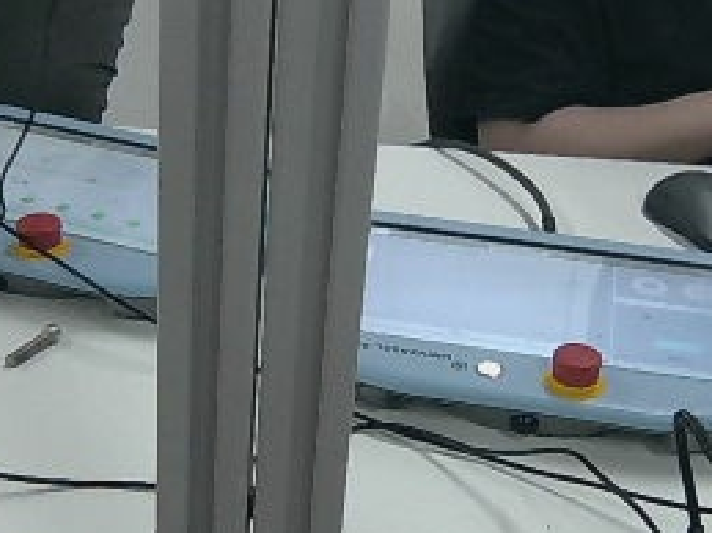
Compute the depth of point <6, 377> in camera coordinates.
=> Approx. 773 millimetres.
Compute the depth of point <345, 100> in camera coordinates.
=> Approx. 358 millimetres.
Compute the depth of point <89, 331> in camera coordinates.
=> Approx. 827 millimetres.
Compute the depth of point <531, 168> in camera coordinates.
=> Approx. 1128 millimetres.
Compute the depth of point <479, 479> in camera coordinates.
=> Approx. 716 millimetres.
